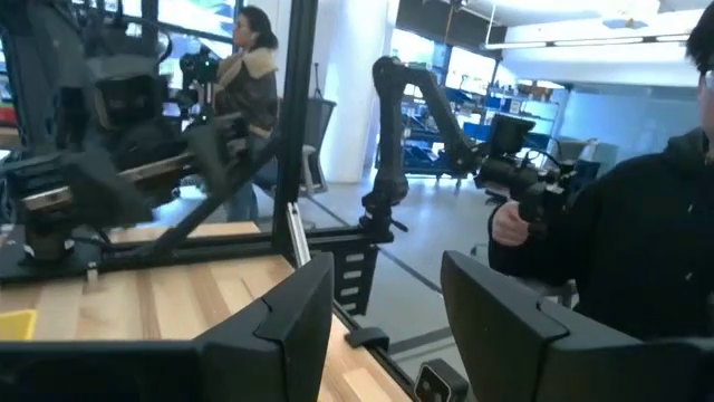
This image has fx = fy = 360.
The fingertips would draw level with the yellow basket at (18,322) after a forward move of 199 mm.
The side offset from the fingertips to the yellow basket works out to 353 mm to the left.
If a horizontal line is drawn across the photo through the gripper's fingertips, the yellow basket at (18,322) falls below it.
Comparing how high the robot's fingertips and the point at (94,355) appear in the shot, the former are higher.
